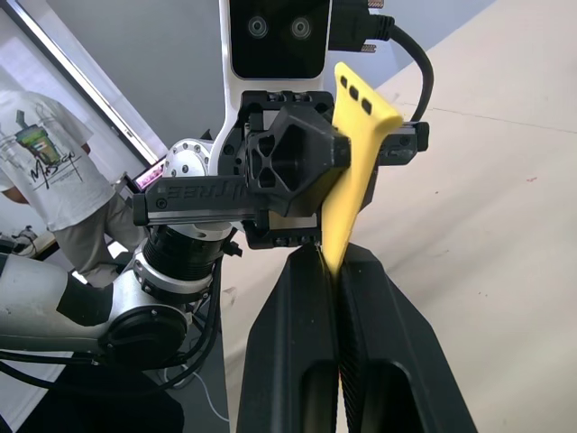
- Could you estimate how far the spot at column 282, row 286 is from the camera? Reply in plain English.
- The depth is 7.2 cm.
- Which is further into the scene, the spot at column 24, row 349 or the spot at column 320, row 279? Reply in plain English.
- The spot at column 24, row 349, I'd say.
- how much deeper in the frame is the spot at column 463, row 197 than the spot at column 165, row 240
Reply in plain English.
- Just about 7.1 cm.
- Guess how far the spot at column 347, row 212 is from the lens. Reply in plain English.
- The camera is 7.4 cm from the spot at column 347, row 212.
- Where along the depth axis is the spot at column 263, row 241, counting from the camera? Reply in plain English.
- It's roughly 14.6 cm from the lens.
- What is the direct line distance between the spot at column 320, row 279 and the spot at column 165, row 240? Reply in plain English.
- approx 21.5 cm
